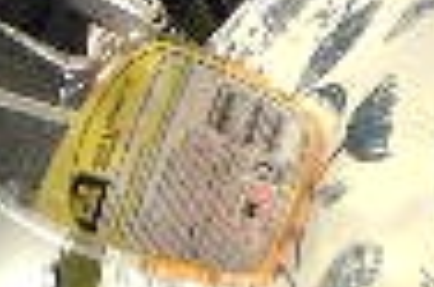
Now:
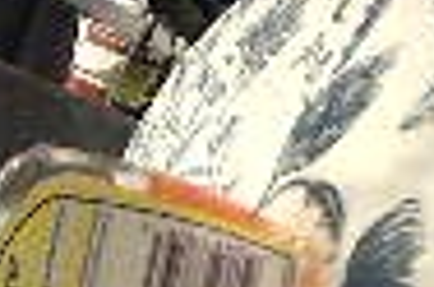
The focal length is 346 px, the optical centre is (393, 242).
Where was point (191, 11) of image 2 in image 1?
[204, 15]
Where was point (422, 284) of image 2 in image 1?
[396, 119]
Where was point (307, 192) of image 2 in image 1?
[319, 94]
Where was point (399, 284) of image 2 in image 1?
[380, 125]
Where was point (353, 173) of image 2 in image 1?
[352, 73]
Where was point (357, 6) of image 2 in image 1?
out of view
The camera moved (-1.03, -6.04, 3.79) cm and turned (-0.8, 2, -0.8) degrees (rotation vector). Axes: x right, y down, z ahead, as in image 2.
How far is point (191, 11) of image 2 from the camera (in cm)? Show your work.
Same point in image 1: (204, 15)
Lens distortion: too large to triangulate
Depth by eye ≈ 122.1 cm
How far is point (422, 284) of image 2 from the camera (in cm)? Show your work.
Same point in image 1: (396, 119)
Lens distortion: small
Without the rotation = (396, 119) rotated by (0.8, -2, 0.8) degrees = (386, 113)
Disparity in y = 113 − 284 = -171 px
Pixels from centre = 113 − 242 = -129 px
Depth = (focal length × move down − pixels from centre × move ahead) ÷ disparity = (346 × (-6.04) − (-129) × 3.79) ÷ (-171) = (-2089.84 − (-488.91)) ÷ (-171) = -1600.93 ÷ (-171) = 9.4 cm
